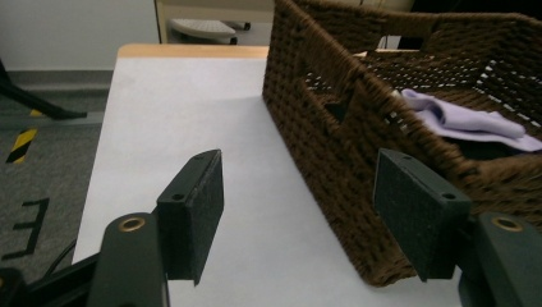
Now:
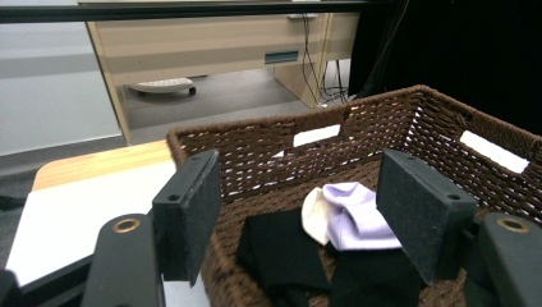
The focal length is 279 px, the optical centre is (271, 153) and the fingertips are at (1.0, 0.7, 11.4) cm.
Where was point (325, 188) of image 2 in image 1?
[404, 92]
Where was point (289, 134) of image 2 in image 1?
[378, 33]
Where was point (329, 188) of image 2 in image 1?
[408, 92]
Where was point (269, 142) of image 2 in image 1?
[357, 37]
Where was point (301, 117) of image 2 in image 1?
[394, 15]
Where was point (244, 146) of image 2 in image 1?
[334, 34]
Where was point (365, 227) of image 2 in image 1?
[454, 117]
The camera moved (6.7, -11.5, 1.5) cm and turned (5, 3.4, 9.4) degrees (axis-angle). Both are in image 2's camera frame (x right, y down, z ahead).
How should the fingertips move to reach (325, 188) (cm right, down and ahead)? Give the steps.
Same point in image 1: (404, 92)
Lens distortion: small
With the camera's turn undone = (404, 92) rotated by (-5, -3.4, -9.4) degrees = (373, 100)
Parallax in y = 100 - 188 = -88 px
Pixels from centre = 100 - 153 = -53 px
Depth = (focal length * move down - pixels from centre * move ahead) / parallax = (279 * (-11.5) - (-53) * 1.5) / (-88) = (-3208.5 - (-79.5)) / (-88) = -3129 / (-88) = 35.6 cm
Right of the camera = (x - centre x) * depth / focal length = (325 - 271) * 35.6 / 279 = 6.9 cm
Down from the camera = (y - centre y) * depth / focal length = (188 - 153) * 35.6 / 279 = 4.5 cm
From the fingertips = (right, down, depth) - fingertips = (6.9, 4.5, 35.6) - (1.0, 0.7, 11.4) = (5.9, 3.8, 24.2) cm
Between the fingers? no
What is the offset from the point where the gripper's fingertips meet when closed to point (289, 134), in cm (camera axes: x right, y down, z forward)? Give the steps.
Same point in image 1: (378, 33)
Lens distortion: small
With the camera's turn undone = (378, 33) rotated by (-5, -3.4, -9.4) degrees = (338, 49)
Parallax in y = 49 - 134 = -85 px
Pixels from centre = 49 - 153 = -104 px
Depth = (focal length * move down - pixels from centre * move ahead) / parallax = (279 * (-11.5) - (-104) * 1.5) / (-85) = (-3208.5 - (-156)) / (-85) = -3052.5 / (-85) = 35.9 cm
Right of the camera = (x - centre x) * depth / focal length = (289 - 271) * 35.9 / 279 = 2.3 cm
Down from the camera = (y - centre y) * depth / focal length = (134 - 153) * 35.9 / 279 = -2.4 cm
From the fingertips = (right, down, depth) - fingertips = (2.3, -2.4, 35.9) - (1.0, 0.7, 11.4) = (1.3, -3.1, 24.5) cm
Between the fingers? no
